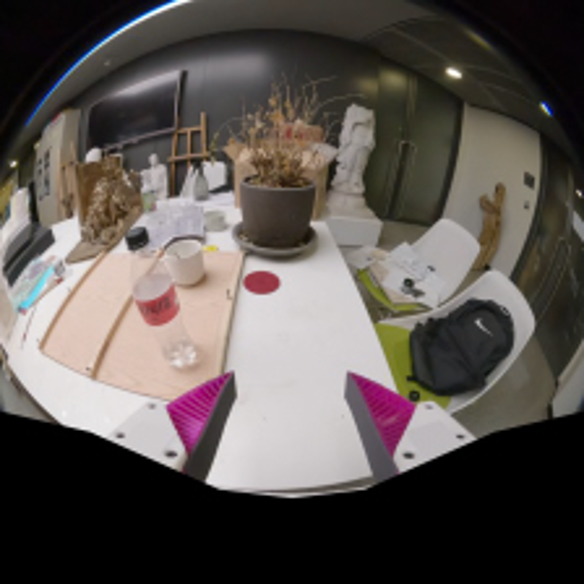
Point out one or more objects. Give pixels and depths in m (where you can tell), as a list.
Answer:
- small dark red disc [262, 282]: 0.554 m
- tan tray [100, 327]
- clear water bottle [165, 311]
- black bag [465, 348]: 0.591 m
- potted plant [277, 189]: 0.531 m
- pale cup [186, 259]: 0.461 m

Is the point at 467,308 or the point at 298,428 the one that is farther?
the point at 467,308

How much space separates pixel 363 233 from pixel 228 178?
4.733 feet

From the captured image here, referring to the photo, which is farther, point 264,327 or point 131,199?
point 131,199

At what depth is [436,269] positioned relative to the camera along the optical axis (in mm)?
1107

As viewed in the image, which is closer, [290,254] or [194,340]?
[194,340]

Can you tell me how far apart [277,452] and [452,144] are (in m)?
4.176

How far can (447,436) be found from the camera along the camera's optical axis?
0.200 ft

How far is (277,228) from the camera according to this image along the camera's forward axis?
605mm

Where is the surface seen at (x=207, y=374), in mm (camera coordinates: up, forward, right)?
(-141, 348, -146)

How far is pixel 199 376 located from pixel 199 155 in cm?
249.3

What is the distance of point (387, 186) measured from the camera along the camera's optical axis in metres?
2.801

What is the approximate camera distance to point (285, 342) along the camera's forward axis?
1.389ft

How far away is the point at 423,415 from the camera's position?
82 millimetres

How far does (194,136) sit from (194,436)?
2801 millimetres

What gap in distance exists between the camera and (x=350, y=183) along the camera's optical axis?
2.091 metres

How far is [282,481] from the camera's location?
22.6cm

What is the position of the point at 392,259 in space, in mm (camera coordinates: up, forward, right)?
(185, 1249, 583)
